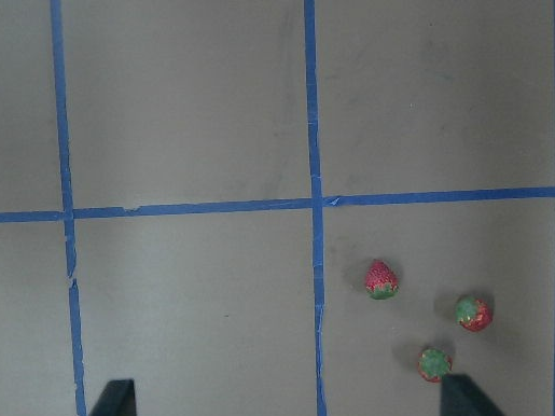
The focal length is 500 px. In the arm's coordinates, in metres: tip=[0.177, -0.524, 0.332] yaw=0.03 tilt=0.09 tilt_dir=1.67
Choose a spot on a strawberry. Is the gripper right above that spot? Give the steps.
Strawberry: pixel (380, 279)
Going straight down, the gripper lands at: (265, 264)
Gap right in the picture ≈ 0.107 m
Gap up in the picture ≈ -0.014 m
Picture right, in the arm's axes = (cos(yaw), sin(yaw)) = (cos(0.03), sin(0.03)) = (1.000, 0.030)
Picture up, in the arm's axes = (-sin(yaw), cos(yaw)) = (-0.030, 1.000)
Move = gap right × picture right + gap up × picture up = 0.107 × (1.000, 0.030) + (-0.014) × (-0.030, 1.000) = (0.107, -0.011) m
New position = tip + move = (0.177, -0.524) + (0.107, -0.011) = (0.284, -0.535) m
Length of the move = √(0.107² + (-0.011)²) = 0.108 m
Lined up (within 0.02 m)? 0.108 ≥ 0.02, so no
